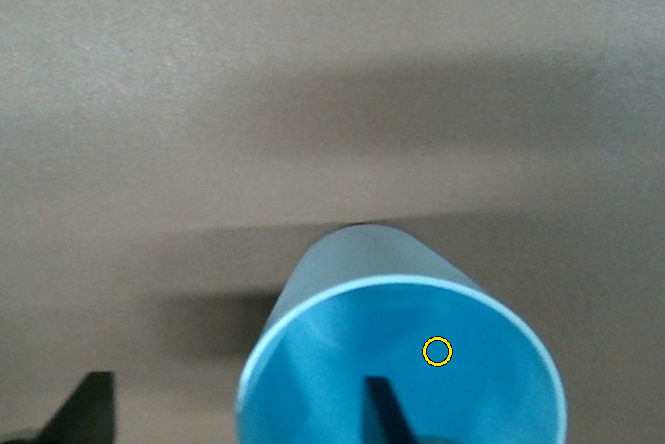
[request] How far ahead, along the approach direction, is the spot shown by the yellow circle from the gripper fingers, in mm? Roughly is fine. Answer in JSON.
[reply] {"value_mm": 31}
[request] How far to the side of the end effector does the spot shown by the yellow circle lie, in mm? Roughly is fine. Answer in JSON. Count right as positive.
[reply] {"right_mm": 69}
